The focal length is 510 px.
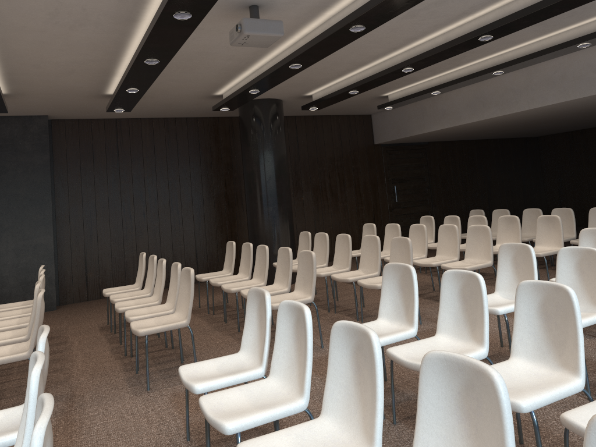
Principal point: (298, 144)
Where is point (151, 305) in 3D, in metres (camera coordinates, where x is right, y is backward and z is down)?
(-1.56, -5.40, 1.70)

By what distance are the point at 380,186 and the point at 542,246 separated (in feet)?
16.5

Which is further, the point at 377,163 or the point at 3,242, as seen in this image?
the point at 377,163

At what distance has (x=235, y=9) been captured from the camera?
453cm

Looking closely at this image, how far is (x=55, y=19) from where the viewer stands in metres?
4.38

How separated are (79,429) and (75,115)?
6147 mm

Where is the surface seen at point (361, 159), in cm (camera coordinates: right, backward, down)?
(144, -1151, 33)

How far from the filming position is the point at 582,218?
13.0m

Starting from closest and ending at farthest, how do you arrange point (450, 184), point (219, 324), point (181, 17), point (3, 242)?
point (181, 17) → point (219, 324) → point (3, 242) → point (450, 184)

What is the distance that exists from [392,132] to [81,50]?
7262 mm

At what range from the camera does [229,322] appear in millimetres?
6227

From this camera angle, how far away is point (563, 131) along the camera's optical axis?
13.2 metres

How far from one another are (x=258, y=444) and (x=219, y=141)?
822 cm

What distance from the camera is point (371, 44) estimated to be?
19.8 feet

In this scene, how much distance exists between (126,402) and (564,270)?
11.5 ft

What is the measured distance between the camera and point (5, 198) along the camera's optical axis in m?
8.02

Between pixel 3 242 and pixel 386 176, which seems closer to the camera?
pixel 3 242

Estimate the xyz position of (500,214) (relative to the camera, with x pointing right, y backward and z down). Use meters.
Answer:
(3.56, -8.94, 1.22)

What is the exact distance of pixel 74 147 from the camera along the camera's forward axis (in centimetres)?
892

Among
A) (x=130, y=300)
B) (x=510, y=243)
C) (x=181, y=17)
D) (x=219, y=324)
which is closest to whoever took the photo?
(x=181, y=17)

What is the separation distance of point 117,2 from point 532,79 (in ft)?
20.7

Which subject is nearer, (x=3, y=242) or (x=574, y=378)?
(x=574, y=378)

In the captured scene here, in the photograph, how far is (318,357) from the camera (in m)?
4.60
